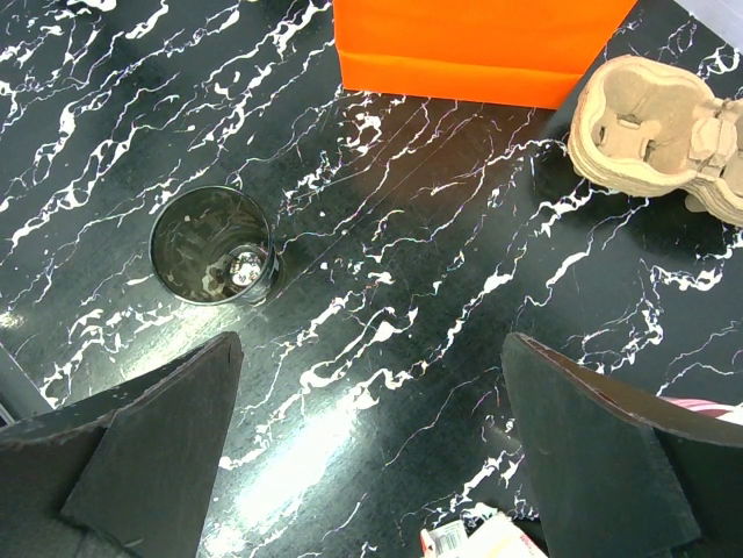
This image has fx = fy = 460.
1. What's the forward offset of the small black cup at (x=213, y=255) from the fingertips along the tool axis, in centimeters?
19.8 cm
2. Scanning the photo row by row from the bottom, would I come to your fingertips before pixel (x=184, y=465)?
no
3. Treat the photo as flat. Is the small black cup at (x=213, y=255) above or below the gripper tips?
above
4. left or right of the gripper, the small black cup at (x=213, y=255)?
left
